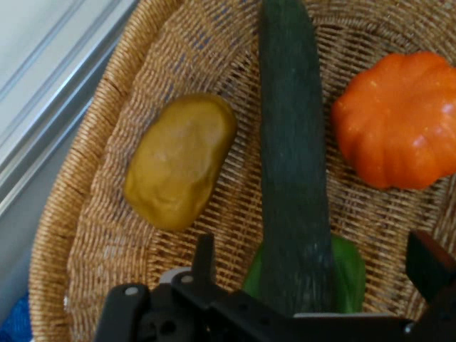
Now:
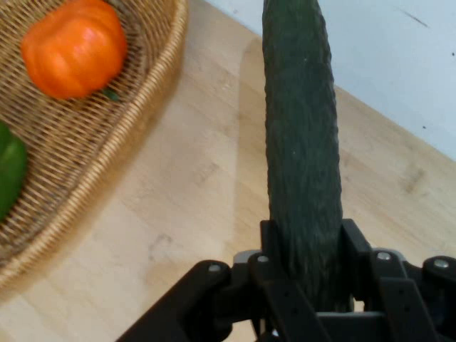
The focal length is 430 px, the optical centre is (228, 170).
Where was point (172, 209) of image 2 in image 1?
out of view
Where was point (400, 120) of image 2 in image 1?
out of view
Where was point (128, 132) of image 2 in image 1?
out of view
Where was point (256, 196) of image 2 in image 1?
out of view
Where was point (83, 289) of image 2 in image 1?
out of view
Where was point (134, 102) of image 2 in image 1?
out of view
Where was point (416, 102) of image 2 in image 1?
out of view
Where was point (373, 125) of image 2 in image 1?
out of view
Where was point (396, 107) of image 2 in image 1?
out of view
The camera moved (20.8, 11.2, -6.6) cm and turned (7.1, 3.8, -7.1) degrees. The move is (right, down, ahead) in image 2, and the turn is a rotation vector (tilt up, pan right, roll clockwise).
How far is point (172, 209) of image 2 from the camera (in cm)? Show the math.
In image 1: out of view, so can't triangulate
Depth by eye ≈ 32.8 cm
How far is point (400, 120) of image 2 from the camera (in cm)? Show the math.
In image 1: out of view, so can't triangulate
Depth by eye ≈ 34.8 cm
